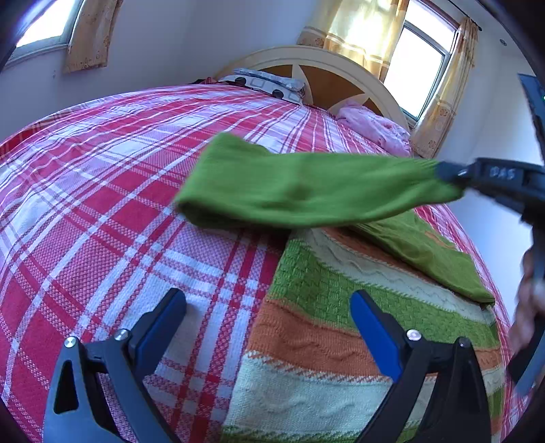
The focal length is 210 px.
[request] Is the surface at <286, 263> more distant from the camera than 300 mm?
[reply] no
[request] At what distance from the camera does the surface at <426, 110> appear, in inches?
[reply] 43.3 in
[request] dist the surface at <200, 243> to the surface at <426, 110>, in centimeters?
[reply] 192.6 cm
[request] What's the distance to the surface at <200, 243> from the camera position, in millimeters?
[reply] 140 mm
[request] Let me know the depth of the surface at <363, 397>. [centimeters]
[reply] 8.3 cm
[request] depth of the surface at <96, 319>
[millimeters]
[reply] 76 mm
